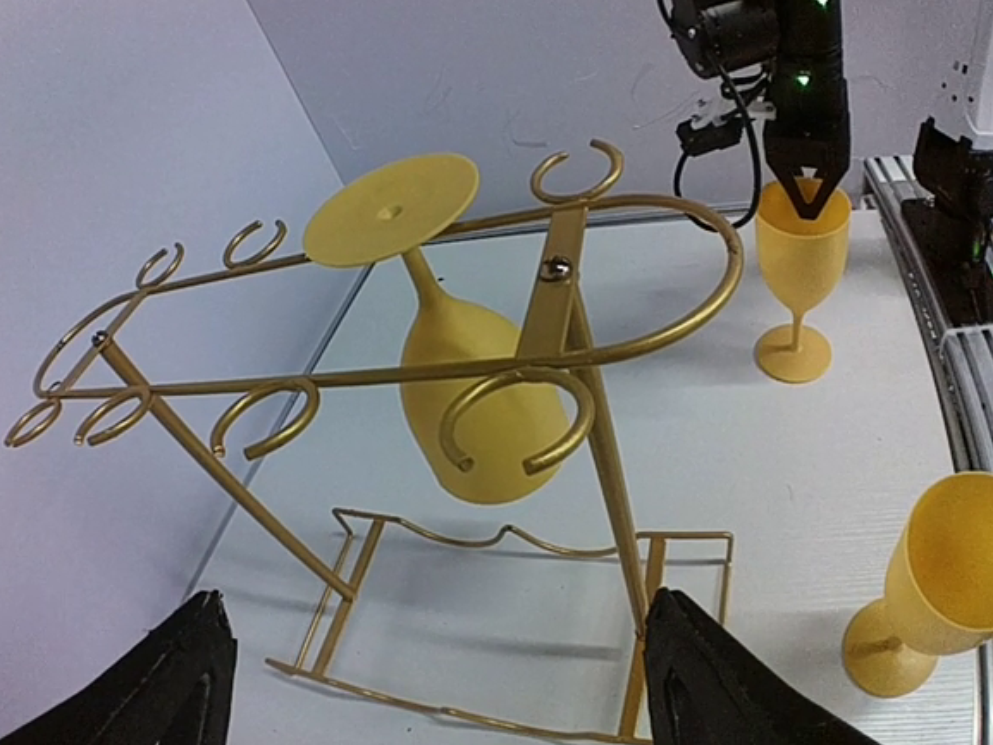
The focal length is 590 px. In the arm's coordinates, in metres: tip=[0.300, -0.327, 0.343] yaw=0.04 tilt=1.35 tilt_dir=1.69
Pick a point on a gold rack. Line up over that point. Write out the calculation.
Gold rack: at (556, 353)
Where the gripper would land: below the image
Gap right in the image ~ 0.028 m
Gap up in the image ~ 0.065 m
Image right, in the arm's axes = (cos(yaw), sin(yaw)) = (cos(0.04), sin(0.04)) = (0.999, 0.040)
Image up, in the arm's axes = (-sin(yaw), cos(yaw)) = (-0.040, 0.999)
Move = gap right * image right + gap up * image up = 0.028 * (0.999, 0.040) + 0.065 * (-0.040, 0.999) = (0.025, 0.066) m
New position = tip + move = (0.300, -0.327) + (0.025, 0.066) = (0.325, -0.261) m
Distance to move = sqrt(0.025**2 + 0.066**2) = 0.071 m
Lined up already (within 0.02 m)? 0.071 >= 0.02, so no
